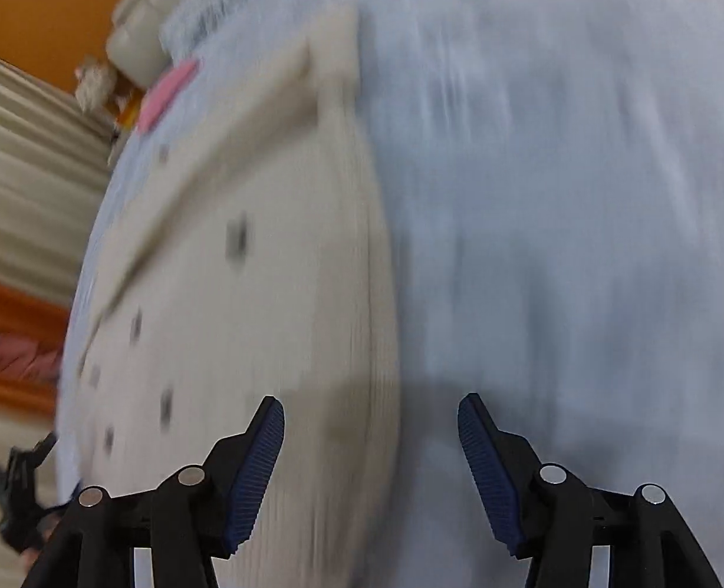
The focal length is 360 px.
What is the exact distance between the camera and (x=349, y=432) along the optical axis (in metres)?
0.142

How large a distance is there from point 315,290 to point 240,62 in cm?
53.2

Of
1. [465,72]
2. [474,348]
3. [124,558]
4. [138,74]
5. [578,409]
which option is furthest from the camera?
[138,74]

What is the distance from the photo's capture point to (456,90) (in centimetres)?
17.8

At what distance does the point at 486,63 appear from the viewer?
174mm

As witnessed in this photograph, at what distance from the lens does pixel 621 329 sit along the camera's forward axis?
0.098 metres

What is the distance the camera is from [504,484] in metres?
0.068

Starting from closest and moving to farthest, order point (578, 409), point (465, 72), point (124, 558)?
point (124, 558) → point (578, 409) → point (465, 72)

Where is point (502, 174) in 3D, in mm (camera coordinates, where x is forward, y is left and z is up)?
(145, -61, 53)

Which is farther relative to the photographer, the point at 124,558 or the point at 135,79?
the point at 135,79

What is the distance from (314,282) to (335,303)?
0.066ft

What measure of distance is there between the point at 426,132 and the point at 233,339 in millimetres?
160

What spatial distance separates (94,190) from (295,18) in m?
1.722

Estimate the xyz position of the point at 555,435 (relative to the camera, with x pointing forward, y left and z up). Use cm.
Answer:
(9.9, -6.2, -4.5)

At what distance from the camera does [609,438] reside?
0.088 metres

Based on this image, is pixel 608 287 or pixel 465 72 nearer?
pixel 608 287

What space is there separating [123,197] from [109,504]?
813mm

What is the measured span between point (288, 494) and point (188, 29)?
1.528 m

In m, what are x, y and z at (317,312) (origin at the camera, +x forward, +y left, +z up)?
(0.174, 0.021, -0.009)

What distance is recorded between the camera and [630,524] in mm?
49

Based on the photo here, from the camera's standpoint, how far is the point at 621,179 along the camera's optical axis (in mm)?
112

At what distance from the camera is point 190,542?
4.9 cm
